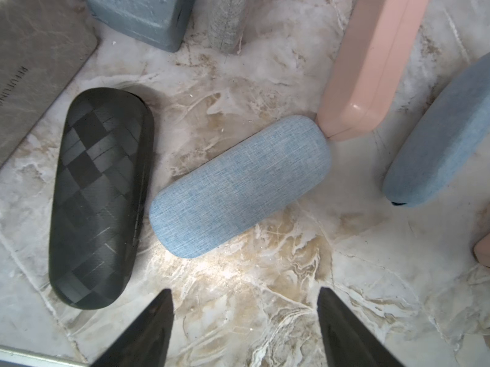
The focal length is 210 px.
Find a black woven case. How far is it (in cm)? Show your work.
Position in the image: (101, 197)
Edges: (82, 309), (117, 89)
Span in pixels = sqrt((117 - 82)**2 + (309 - 89)**2) = 223 px
Physical span ~ 15.9 cm
Distance from the camera = focal length * physical span / span in pixels = 210 * 15.9 / 223 = 15.0 cm
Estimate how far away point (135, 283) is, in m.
0.19
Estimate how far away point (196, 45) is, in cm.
18.8
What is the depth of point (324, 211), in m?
0.21
